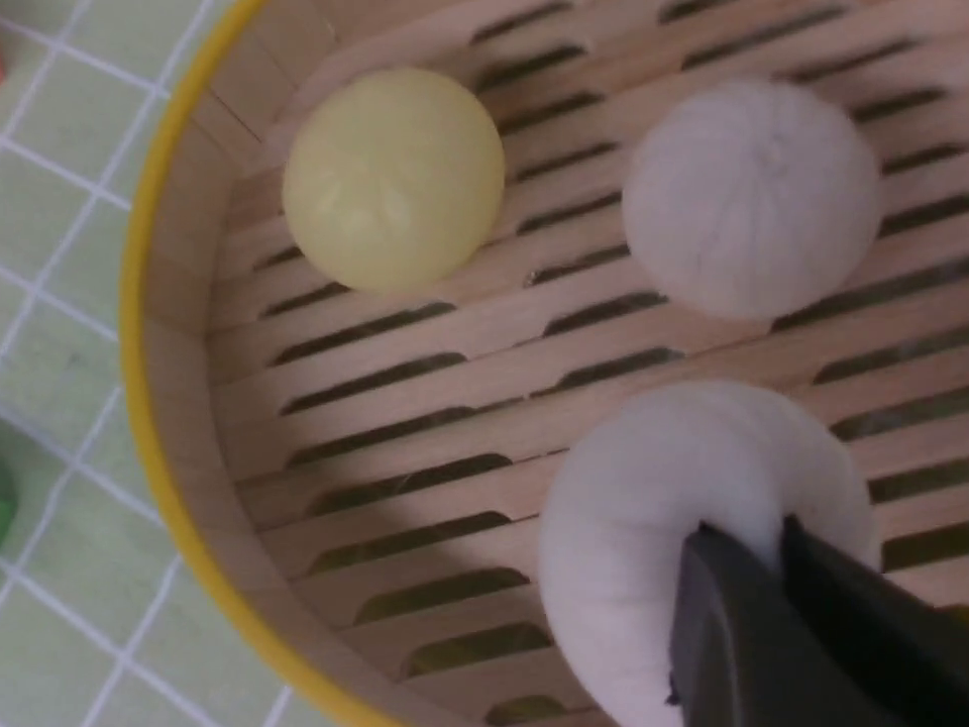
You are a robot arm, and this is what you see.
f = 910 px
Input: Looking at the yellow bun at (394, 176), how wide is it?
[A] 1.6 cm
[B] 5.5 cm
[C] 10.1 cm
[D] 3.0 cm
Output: [B] 5.5 cm
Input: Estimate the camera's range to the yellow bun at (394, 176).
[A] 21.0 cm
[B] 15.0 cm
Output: [A] 21.0 cm
